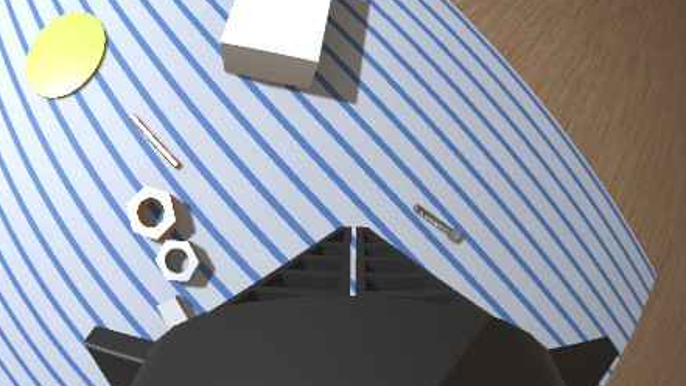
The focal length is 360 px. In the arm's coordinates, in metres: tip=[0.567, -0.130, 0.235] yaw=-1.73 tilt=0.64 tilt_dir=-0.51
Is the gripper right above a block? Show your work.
Block: at (173, 312)
Where the gripper would land, going straight down: (293, 242)
Error right in the picture ≈ -0.098 m
Error up in the picture ≈ -0.065 m
Picture right, in the arm's axes = (cos(yaw), sin(yaw)) = (cos(-1.73), sin(-1.73)) = (-0.159, -0.987)
Picture up, in the arm's axes = (-sin(yaw), cos(yaw)) = (0.987, -0.159)
Move = error right × picture right + error up × picture up = -0.098 × (-0.159, -0.987) + (-0.065) × (0.987, -0.159) = (-0.049, 0.107) m
Target = tip + move = (0.567, -0.130) + (-0.049, 0.107) = (0.518, -0.023) m
Length of the move = √((-0.049)² + 0.107²) = 0.118 m
Lined up (within 0.02 m)? 0.118 ≥ 0.02, so no
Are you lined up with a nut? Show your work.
Nut: at (168, 266)
Where the gripper would land, going straight down: (293, 242)
Error right in the picture ≈ -0.104 m
Error up in the picture ≈ -0.029 m
Picture right, in the arm's axes = (cos(yaw), sin(yaw)) = (cos(-1.73), sin(-1.73)) = (-0.159, -0.987)
Picture up, in the arm's axes = (-sin(yaw), cos(yaw)) = (0.987, -0.159)
Move = error right × picture right + error up × picture up = -0.104 × (-0.159, -0.987) + (-0.029) × (0.987, -0.159) = (-0.012, 0.107) m
Target = tip + move = (0.567, -0.130) + (-0.012, 0.107) = (0.555, -0.023) m
Length of the move = √((-0.012)² + 0.107²) = 0.108 m
Lined up (within 0.02 m)? 0.108 ≥ 0.02, so no
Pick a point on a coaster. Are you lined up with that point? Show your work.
Coaster: at (66, 55)
Where the gripper would land, going straight down: (293, 242)
Error right in the picture ≈ -0.251 m
Error up in the picture ≈ 0.156 m
Picture right, in the arm's axes = (cos(yaw), sin(yaw)) = (cos(-1.73), sin(-1.73)) = (-0.159, -0.987)
Picture up, in the arm's axes = (-sin(yaw), cos(yaw)) = (0.987, -0.159)
Move = error right × picture right + error up × picture up = -0.251 × (-0.159, -0.987) + 0.156 × (0.987, -0.159) = (0.194, 0.223) m
Target = tip + move = (0.567, -0.130) + (0.194, 0.223) = (0.761, 0.093) m
Length of the move = √(0.194² + 0.223²) = 0.296 m
Lined up (within 0.02 m)? 0.296 ≥ 0.02, so no
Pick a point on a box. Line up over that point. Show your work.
Box: at (280, 16)
Where the gripper would land, going straight down: (293, 242)
Error right in the picture ≈ -0.028 m
Error up in the picture ≈ 0.181 m
Picture right, in the arm's axes = (cos(yaw), sin(yaw)) = (cos(-1.73), sin(-1.73)) = (-0.159, -0.987)
Picture up, in the arm's axes = (-sin(yaw), cos(yaw)) = (0.987, -0.159)
Move = error right × picture right + error up × picture up = -0.028 × (-0.159, -0.987) + 0.181 × (0.987, -0.159) = (0.183, -0.001) m
Target = tip + move = (0.567, -0.130) + (0.183, -0.001) = (0.750, -0.131) m
Length of the move = √(0.183² + (-0.001)²) = 0.183 m
Already lined up (within 0.02 m)? 0.183 ≥ 0.02, so no
